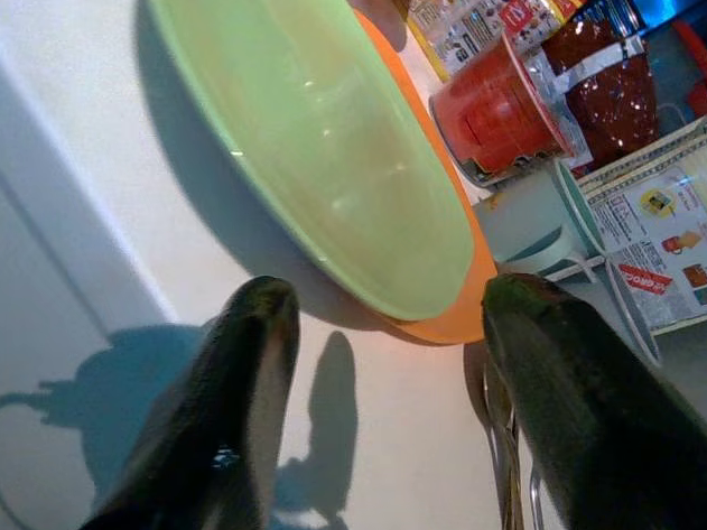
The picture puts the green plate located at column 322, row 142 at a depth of 221 millimetres.
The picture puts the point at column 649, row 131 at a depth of 425 millimetres.
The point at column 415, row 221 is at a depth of 261 millimetres.
